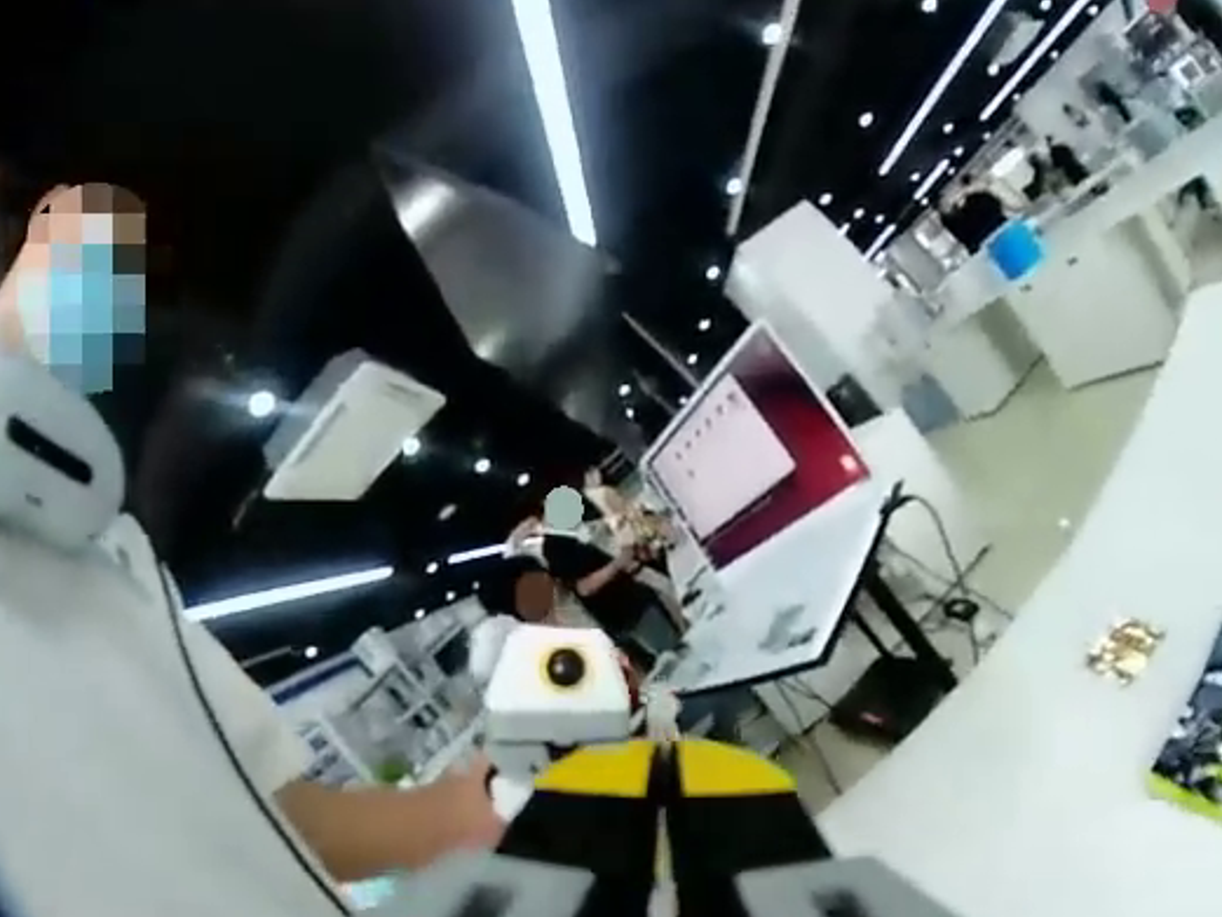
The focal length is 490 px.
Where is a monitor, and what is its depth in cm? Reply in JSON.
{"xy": [756, 451], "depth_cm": 63.9}
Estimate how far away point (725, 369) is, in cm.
61.8
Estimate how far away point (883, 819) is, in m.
0.350
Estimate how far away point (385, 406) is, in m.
2.467
